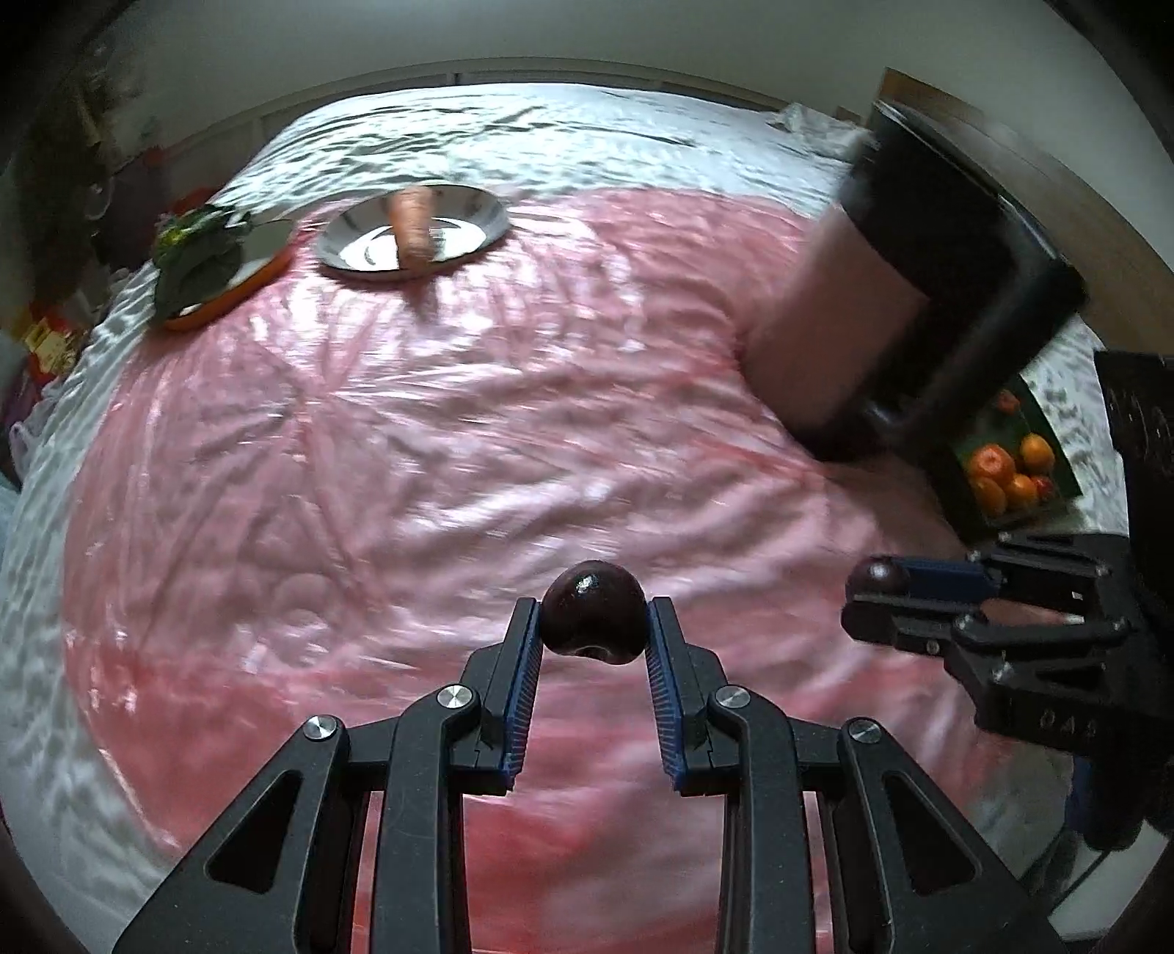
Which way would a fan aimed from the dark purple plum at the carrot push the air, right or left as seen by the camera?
left
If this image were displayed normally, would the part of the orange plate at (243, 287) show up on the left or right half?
left
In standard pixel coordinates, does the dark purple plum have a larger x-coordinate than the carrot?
yes
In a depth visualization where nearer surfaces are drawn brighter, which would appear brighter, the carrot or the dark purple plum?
the dark purple plum
